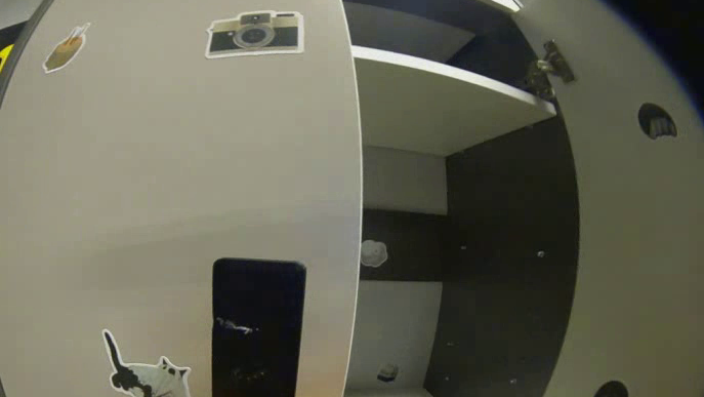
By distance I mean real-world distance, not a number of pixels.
[request] Measure how far pixel [391, 317] and pixel [148, 272] are from each other.
[reply] ~16.7 inches
[request] How far back from the lens is pixel [391, 317]?
[reply] ~18.8 inches
[request] camera to pixel [413, 343] distance pls
[reply] ~19.0 inches
[request] Estimate the camera's range to pixel [1, 372].
[reply] ~3.1 inches
